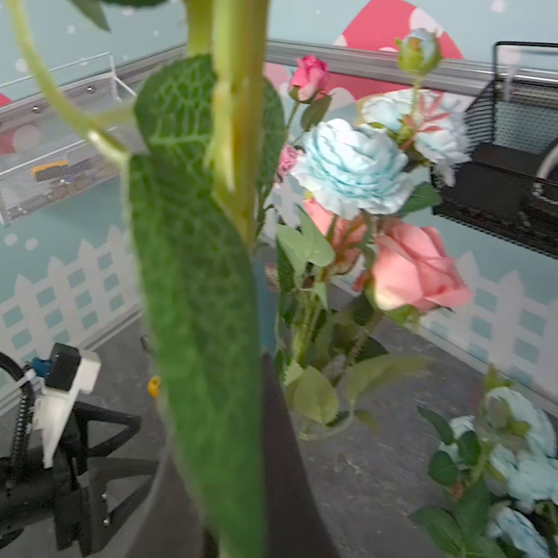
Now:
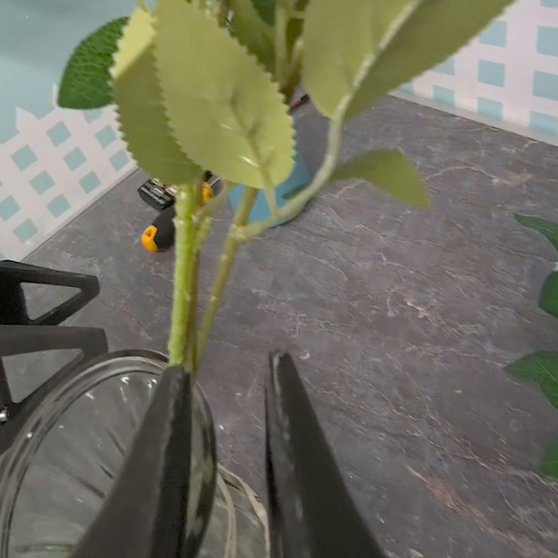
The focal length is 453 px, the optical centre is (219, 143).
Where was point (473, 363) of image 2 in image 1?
[389, 511]
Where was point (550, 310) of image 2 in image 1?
[435, 477]
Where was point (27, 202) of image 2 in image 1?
[38, 334]
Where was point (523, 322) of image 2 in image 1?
[420, 483]
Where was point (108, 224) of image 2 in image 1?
[113, 366]
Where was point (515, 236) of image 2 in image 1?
[418, 418]
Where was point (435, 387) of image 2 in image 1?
[364, 527]
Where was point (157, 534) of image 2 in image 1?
on the gripper
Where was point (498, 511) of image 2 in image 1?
out of view
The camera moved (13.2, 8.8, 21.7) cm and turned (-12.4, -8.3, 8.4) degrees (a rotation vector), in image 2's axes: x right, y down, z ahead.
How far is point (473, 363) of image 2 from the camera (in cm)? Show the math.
Match in image 1: (389, 511)
Lens distortion: small, but non-square pixels can throw off triangulation
Depth ≈ 35.9 cm
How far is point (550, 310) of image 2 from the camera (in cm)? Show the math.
Match in image 1: (435, 477)
Lens distortion: small, but non-square pixels can throw off triangulation
Depth ≈ 31.0 cm
